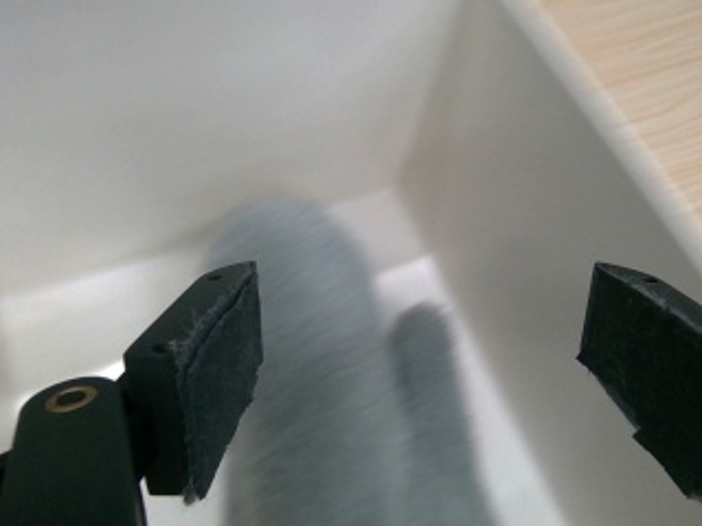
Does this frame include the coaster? No.
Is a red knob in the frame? No.
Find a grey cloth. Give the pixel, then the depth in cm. [323, 362], 23 centimeters
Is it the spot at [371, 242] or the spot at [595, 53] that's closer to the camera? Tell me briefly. The nearer one is the spot at [371, 242].
